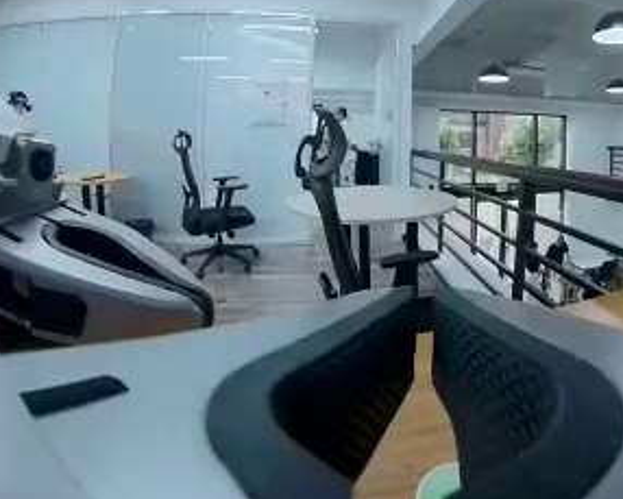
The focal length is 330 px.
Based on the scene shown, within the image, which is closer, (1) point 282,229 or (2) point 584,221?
(1) point 282,229

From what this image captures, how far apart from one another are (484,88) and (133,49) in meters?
5.696

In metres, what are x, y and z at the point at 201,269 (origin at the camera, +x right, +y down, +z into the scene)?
(-0.953, 0.190, 3.100)

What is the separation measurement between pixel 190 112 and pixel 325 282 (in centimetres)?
315.8

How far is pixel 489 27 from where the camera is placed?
14.605 feet

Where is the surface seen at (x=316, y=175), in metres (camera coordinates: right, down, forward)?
(0.009, -0.177, 0.816)

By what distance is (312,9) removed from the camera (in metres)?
2.956

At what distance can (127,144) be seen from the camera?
3.692 meters

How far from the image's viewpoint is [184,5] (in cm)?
309.4

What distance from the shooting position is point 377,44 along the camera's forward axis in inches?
139.30

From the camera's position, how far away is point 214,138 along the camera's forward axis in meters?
3.546

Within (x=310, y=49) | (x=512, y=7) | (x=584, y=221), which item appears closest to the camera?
(x=310, y=49)

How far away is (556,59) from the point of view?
395.9 cm

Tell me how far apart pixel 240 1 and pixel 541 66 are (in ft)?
17.528

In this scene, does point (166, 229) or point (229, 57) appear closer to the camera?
point (229, 57)

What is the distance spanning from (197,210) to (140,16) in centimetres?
238.2

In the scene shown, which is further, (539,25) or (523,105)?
(523,105)

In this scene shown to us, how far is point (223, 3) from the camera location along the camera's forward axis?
3.042 metres

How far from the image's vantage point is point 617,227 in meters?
6.186

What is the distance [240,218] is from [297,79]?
1.550 meters

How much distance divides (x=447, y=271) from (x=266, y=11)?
3138 mm

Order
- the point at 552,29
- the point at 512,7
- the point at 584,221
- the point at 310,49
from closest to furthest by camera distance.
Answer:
the point at 310,49, the point at 512,7, the point at 552,29, the point at 584,221

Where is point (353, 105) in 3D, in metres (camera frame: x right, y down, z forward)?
(0.580, -2.226, 4.887)
